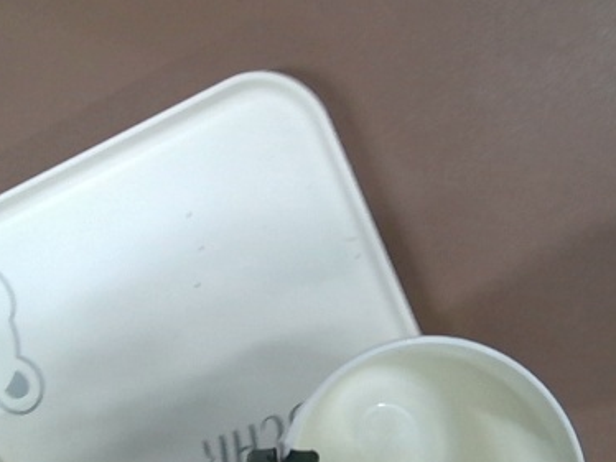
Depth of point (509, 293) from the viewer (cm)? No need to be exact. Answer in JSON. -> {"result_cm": 28}
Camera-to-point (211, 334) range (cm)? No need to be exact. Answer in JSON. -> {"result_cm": 30}
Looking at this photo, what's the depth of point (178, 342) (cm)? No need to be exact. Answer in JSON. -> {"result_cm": 31}
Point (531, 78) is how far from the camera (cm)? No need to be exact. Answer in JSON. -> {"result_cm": 27}
